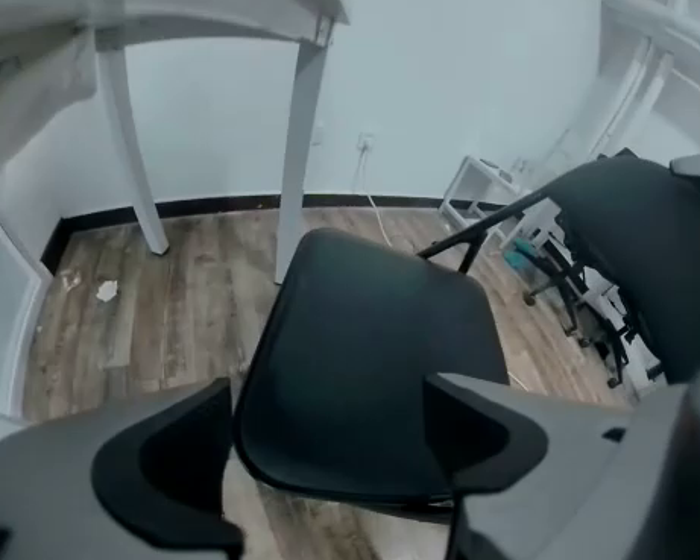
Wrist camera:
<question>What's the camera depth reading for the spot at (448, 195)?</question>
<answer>1395 millimeters</answer>
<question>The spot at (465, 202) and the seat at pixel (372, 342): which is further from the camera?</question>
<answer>The spot at (465, 202)</answer>
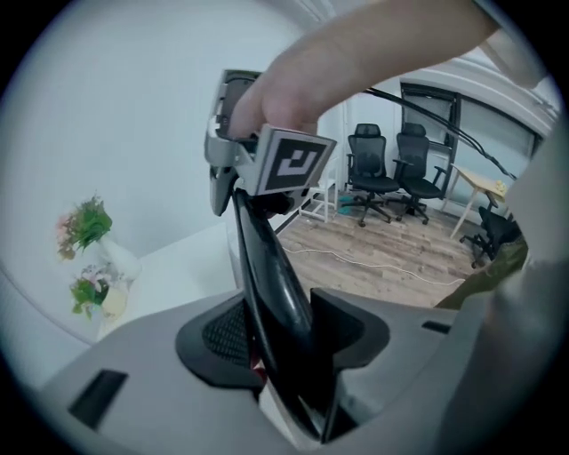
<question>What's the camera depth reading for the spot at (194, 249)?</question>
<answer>419 millimeters</answer>
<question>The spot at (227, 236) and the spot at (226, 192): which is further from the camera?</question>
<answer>The spot at (227, 236)</answer>
